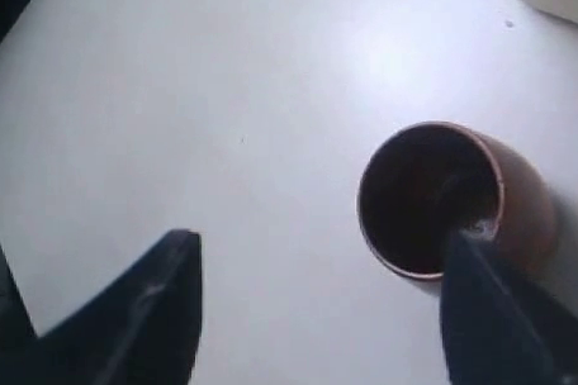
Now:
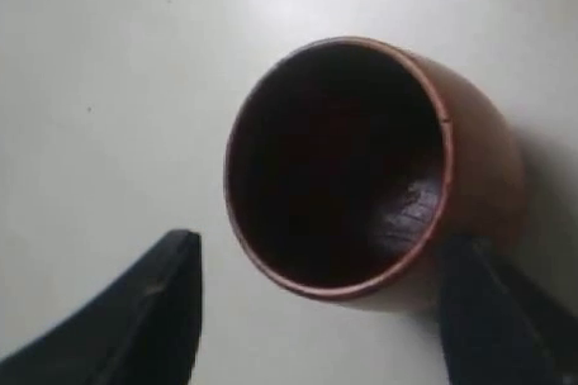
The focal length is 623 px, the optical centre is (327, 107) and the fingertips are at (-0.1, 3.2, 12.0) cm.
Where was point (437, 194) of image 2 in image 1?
[492, 228]
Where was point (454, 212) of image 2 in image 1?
[502, 237]
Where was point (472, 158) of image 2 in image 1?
[517, 209]
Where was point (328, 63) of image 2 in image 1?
[429, 137]
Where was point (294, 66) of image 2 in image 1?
[407, 135]
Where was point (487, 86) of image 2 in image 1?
[538, 162]
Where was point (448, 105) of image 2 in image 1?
[503, 172]
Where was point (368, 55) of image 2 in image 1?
[454, 135]
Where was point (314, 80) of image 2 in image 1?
[418, 145]
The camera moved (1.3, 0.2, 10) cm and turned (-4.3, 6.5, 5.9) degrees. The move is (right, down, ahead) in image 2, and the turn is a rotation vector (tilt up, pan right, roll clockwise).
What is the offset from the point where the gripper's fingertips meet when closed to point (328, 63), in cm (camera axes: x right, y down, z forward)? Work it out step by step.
Match in image 1: (429, 137)
Lens distortion: small
With the camera's turn undone = (429, 137) rotated by (4.3, -6.5, -5.9) degrees = (358, 83)
Parallax in x = 358 - 328 = 30 px
Pixels from centre = 358 - 327 = 31 px
Depth = (focal length * move right - pixels from centre * move ahead) / parallax = (623 * 1.3 - 31 * 10) / 30 = (809.9 - 310) / 30 = 499.9 / 30 = 16.7 cm
Right of the camera = (x - centre x) * depth / focal length = (328 - 327) * 16.7 / 623 = 0.0 cm
Down from the camera = (y - centre y) * depth / focal length = (63 - 107) * 16.7 / 623 = -1.2 cm
Offset = (right, down, depth) - fingertips = (0.0, -1.2, 16.7) - (-0.1, 3.2, 12.0) = (0.1, -4.4, 4.7) cm
If I closed now, would that point be between the fingertips? no
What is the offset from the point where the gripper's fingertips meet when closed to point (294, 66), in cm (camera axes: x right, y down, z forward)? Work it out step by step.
Match in image 1: (407, 135)
Lens distortion: small
With the camera's turn undone = (407, 135) rotated by (4.3, -6.5, -5.9) degrees = (336, 84)
Parallax in x = 336 - 294 = 42 px
Pixels from centre = 336 - 327 = 9 px
Depth = (focal length * move right - pixels from centre * move ahead) / parallax = (623 * 1.3 - 9 * 10) / 42 = (809.9 - 90) / 42 = 719.9 / 42 = 17.1 cm
Right of the camera = (x - centre x) * depth / focal length = (294 - 327) * 17.1 / 623 = -0.9 cm
Down from the camera = (y - centre y) * depth / focal length = (66 - 107) * 17.1 / 623 = -1.1 cm
Offset = (right, down, depth) - fingertips = (-0.9, -1.1, 17.1) - (-0.1, 3.2, 12.0) = (-0.8, -4.3, 5.1) cm
If I closed now, would that point be between the fingertips? no
